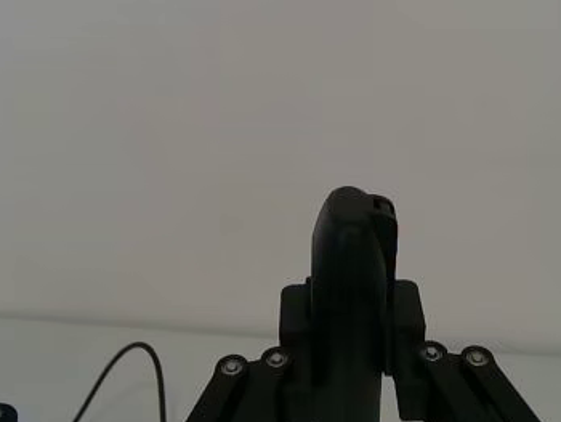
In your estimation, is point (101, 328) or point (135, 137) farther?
point (101, 328)

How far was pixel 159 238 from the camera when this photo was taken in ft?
2.228

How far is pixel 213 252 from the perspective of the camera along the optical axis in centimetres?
66.3

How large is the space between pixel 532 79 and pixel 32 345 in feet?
1.918

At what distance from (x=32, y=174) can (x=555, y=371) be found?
0.561 m

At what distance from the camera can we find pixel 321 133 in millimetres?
564

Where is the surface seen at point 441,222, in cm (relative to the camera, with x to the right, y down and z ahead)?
(14.6, 1.0, 56.3)

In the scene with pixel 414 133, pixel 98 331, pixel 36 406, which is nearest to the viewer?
pixel 414 133

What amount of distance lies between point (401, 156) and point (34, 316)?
50.4cm

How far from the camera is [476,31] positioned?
48.0 cm

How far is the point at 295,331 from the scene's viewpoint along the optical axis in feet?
0.525

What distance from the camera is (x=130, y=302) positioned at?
0.732m

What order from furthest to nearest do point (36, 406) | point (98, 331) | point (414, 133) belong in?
point (98, 331) → point (36, 406) → point (414, 133)

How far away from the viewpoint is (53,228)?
2.371ft

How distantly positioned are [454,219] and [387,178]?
0.070m

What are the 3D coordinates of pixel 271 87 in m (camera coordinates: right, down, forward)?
(-0.007, -0.111, 0.560)

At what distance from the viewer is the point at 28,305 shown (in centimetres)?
79.1

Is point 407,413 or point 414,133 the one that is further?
point 414,133

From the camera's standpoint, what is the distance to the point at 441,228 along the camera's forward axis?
0.565 meters

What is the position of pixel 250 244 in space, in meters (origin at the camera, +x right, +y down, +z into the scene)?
(-0.029, 0.033, 0.643)

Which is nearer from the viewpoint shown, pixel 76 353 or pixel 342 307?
pixel 342 307

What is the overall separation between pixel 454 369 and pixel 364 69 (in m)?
0.411

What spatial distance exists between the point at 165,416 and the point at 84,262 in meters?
0.232
